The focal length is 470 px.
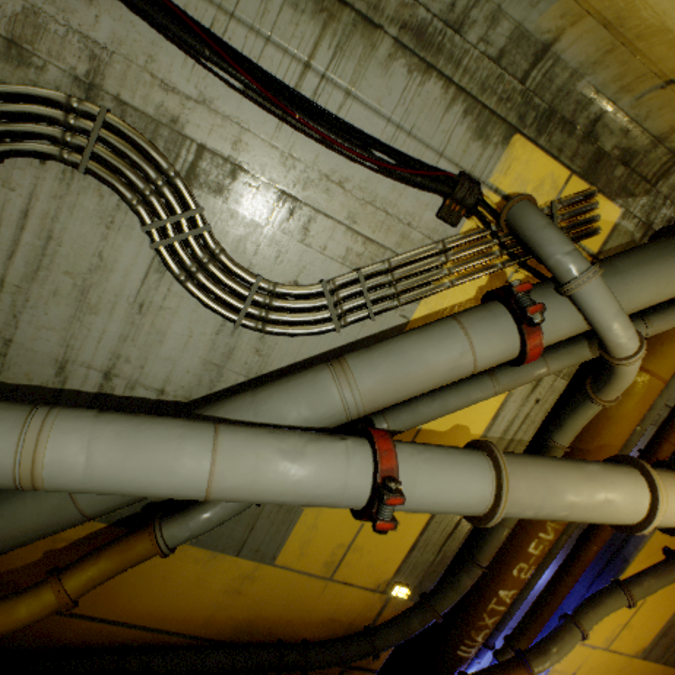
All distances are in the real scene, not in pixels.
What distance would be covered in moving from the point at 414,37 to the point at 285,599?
515 cm

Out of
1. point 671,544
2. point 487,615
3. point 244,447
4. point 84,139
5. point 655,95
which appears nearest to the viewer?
point 244,447

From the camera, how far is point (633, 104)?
383 cm

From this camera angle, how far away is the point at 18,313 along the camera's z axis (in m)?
3.38

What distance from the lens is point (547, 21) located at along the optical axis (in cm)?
346

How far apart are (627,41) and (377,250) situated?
222 cm

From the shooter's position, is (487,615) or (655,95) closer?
(655,95)

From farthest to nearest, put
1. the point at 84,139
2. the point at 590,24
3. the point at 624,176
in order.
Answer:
the point at 624,176 > the point at 590,24 > the point at 84,139

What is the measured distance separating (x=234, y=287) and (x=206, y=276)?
218mm

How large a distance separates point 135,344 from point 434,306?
251cm

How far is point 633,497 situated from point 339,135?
3.60 metres

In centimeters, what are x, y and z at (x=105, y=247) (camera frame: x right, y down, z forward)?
(-168, -65, 339)

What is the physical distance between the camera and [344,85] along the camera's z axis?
3.45 meters

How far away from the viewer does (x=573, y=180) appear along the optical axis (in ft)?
13.4

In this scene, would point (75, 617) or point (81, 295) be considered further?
point (75, 617)

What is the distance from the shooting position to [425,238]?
3929mm

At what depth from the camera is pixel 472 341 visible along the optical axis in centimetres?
349

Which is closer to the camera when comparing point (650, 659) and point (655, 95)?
point (655, 95)

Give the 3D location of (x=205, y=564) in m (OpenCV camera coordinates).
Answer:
(-1.27, 2.18, 4.38)

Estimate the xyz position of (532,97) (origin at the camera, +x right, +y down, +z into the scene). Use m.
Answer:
(1.54, -1.89, 3.79)

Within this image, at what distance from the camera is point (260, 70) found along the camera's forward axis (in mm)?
3208

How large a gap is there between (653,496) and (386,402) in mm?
2283

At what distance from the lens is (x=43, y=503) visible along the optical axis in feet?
10.2
